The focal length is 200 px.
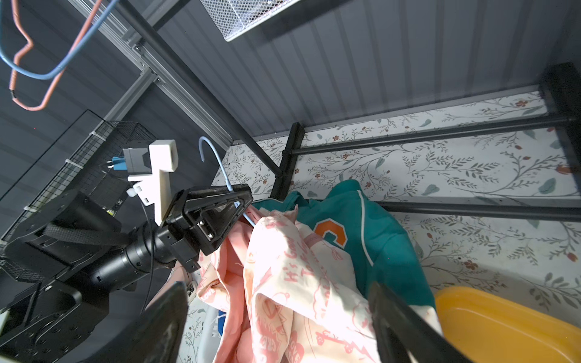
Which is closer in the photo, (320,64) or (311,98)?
(320,64)

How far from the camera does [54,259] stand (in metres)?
0.21

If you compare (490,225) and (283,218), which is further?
(490,225)

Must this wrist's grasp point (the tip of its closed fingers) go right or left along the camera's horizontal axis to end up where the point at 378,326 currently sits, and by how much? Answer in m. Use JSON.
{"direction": "right", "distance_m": 0.042}

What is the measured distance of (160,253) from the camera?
24.7 centimetres

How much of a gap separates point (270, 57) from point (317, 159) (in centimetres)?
29.3

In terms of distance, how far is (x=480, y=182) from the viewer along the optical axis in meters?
0.37

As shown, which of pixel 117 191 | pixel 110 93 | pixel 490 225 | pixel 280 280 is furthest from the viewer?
pixel 110 93

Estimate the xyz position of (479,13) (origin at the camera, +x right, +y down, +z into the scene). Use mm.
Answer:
(351, -273, 360)

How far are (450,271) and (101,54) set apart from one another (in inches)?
37.98

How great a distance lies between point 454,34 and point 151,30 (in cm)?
54.9

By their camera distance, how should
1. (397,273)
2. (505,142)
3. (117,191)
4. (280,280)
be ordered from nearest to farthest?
(280,280) < (397,273) < (505,142) < (117,191)

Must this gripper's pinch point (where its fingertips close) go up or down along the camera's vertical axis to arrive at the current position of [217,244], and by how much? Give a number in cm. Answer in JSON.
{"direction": "down", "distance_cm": 2.7}

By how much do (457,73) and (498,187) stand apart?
24.9 cm

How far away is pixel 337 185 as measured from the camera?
0.38m

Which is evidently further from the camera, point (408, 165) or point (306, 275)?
point (408, 165)

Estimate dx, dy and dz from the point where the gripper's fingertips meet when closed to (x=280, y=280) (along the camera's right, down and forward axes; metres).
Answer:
(-0.002, 0.038, 0.094)

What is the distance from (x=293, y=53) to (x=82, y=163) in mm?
620

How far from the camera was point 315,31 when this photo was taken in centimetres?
46.7

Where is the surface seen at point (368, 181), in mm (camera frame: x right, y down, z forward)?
(206, 7, 485)

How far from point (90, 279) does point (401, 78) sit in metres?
0.67

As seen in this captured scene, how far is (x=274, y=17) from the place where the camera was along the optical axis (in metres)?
0.47

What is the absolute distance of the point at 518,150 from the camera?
0.36 metres

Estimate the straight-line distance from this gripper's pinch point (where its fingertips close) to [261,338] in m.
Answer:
0.13

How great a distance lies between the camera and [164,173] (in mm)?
230

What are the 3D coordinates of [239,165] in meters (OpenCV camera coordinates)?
(-0.164, -0.049, 0.797)

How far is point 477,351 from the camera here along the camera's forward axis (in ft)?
0.90
